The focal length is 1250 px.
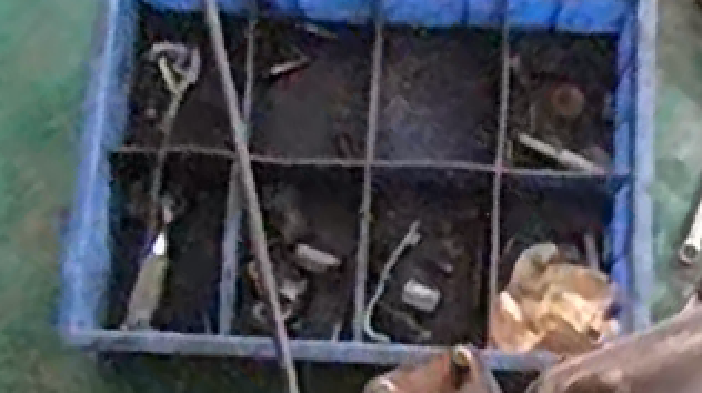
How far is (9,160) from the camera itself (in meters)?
1.121

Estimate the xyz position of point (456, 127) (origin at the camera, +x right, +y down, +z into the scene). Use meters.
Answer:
(0.091, -0.059, 1.071)

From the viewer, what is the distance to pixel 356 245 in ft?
3.400

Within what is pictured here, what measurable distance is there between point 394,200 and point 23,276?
1.050ft

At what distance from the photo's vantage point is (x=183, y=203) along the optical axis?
3.411 ft

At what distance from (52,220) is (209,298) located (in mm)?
166

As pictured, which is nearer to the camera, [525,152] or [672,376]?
[672,376]

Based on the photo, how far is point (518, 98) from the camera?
1.086 meters

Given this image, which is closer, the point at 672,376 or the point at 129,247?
the point at 672,376

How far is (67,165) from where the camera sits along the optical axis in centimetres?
109.3

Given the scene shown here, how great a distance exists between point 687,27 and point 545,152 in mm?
179

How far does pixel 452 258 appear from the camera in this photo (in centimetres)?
104.0

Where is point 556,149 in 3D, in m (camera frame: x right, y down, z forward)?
(0.177, -0.040, 1.065)

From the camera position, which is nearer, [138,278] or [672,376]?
[672,376]

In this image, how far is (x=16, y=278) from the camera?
42.17 inches

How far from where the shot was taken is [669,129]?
3.547 ft

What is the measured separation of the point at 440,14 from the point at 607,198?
21.0cm

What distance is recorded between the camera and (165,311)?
1.022 meters

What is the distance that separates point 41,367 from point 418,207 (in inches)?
13.03

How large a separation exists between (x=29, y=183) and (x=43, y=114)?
6.5cm

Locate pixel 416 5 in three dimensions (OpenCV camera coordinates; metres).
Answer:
(0.055, -0.160, 1.045)
